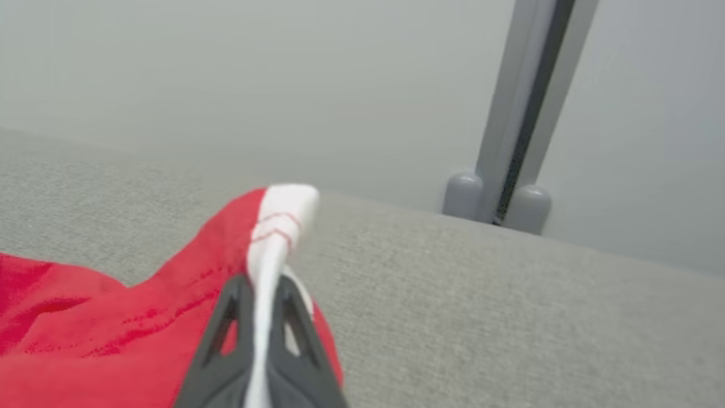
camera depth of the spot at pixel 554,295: 26.4 centimetres.
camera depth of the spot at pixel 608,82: 51.4 centimetres.
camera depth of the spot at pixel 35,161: 35.9 centimetres.
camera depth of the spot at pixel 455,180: 60.2 centimetres.
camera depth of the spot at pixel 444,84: 55.8 centimetres.
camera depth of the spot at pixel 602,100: 52.3 centimetres.
